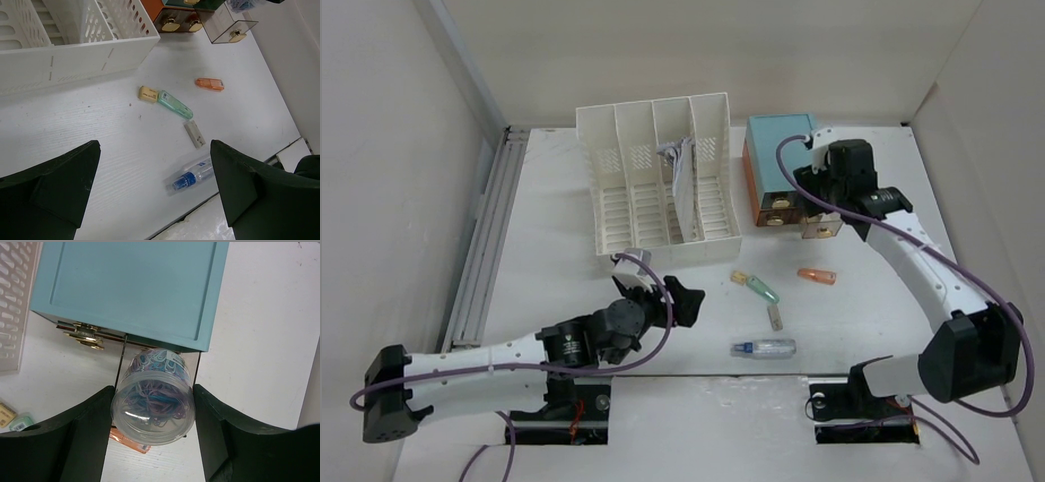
Q1. Please say whether the yellow cap at column 148, row 94 lies to the right of the robot's hand. Return a boolean.
A1. false

Q2. Estimate how far from the lens the blue cap at column 192, row 176 is. Reply in plain English.
A2. Its depth is about 13.1 inches.

Q3. Along the gripper's pointing direction, how far is the fingertip plane from the small pale flat strip at column 194, row 134? Reply in plain English.
A3. 5.6 inches.

